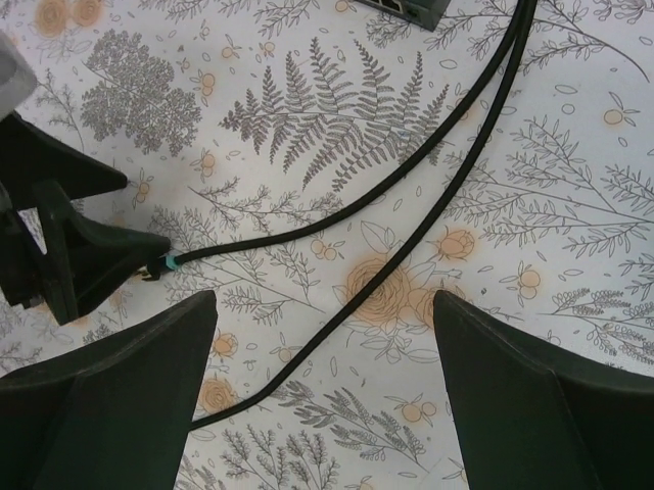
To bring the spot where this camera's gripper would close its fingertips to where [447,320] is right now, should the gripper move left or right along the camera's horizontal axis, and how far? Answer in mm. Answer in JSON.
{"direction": "right", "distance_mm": 41}

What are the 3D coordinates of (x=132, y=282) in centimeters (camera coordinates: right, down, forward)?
(-15.3, 2.6, 31.3)

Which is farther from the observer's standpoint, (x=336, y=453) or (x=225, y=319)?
(x=225, y=319)

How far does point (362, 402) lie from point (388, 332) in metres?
0.049

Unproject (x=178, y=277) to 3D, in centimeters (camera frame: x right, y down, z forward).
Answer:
(-11.2, 2.1, 30.0)

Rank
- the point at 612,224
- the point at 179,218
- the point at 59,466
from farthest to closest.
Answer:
the point at 179,218, the point at 612,224, the point at 59,466

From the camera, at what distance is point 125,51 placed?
319 mm

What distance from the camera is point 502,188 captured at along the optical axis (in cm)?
23.1

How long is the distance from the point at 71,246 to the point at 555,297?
0.878 feet

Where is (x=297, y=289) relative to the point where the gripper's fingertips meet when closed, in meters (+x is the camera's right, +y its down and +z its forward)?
(-0.018, 0.008, 0.120)

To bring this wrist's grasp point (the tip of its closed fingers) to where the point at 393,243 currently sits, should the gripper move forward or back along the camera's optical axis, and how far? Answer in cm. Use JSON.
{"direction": "forward", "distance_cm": 10.1}

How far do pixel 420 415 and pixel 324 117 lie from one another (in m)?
0.199

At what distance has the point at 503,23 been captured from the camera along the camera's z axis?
23.2cm

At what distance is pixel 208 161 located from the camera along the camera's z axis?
29.3 cm

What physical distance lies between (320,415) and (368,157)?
0.562 feet

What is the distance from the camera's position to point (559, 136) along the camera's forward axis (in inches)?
8.75

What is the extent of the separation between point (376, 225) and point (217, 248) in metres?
0.116

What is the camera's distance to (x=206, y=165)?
294 millimetres

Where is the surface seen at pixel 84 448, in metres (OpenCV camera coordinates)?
(-0.043, 0.035, 0.070)

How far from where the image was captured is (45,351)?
1.121ft

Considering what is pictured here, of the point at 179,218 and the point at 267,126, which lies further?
the point at 179,218

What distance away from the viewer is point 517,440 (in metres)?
0.083

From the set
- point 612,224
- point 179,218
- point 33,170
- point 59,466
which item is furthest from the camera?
point 179,218

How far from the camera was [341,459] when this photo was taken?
0.848ft

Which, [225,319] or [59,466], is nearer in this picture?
[59,466]

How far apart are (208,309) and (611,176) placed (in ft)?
0.712

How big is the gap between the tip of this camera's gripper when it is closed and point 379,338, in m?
0.114
